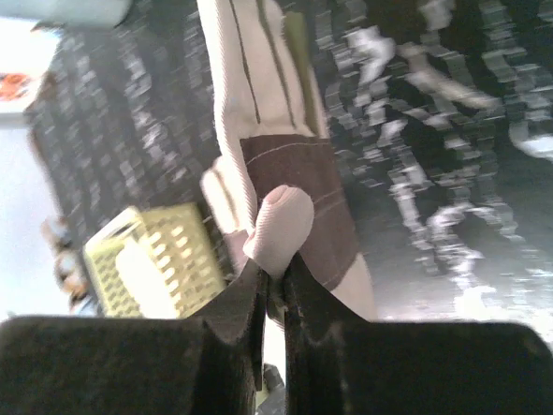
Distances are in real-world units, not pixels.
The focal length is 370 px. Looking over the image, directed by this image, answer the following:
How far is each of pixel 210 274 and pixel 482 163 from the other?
0.332m

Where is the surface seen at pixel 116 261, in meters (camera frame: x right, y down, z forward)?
(-0.247, 0.084, 0.572)

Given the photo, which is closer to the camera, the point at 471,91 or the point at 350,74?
the point at 471,91

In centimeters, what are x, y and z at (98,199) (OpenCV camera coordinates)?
(-33.9, -1.6, 70.4)

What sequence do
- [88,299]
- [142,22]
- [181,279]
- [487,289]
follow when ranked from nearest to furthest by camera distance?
[487,289]
[181,279]
[142,22]
[88,299]

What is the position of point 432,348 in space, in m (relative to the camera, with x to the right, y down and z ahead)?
(0.014, 0.012, 0.031)

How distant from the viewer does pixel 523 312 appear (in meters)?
0.245

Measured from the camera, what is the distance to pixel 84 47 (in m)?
0.608

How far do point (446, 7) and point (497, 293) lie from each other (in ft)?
0.654

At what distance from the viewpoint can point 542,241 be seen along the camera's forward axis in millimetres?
229

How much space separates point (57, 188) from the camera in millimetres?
859

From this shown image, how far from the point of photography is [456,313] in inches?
10.95

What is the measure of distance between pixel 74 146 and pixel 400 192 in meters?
0.676

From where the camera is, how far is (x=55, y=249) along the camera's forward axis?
908mm

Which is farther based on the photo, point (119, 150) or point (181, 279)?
point (119, 150)

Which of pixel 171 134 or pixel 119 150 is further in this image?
pixel 119 150

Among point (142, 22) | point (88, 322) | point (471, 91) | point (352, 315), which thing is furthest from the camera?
point (142, 22)

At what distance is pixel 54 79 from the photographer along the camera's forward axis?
0.727 m

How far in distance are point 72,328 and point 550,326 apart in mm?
293

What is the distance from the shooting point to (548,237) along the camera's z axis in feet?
0.741

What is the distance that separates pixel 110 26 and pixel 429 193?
0.498 metres

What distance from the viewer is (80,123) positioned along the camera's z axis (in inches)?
27.07

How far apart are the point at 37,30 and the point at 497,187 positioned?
79.5 cm
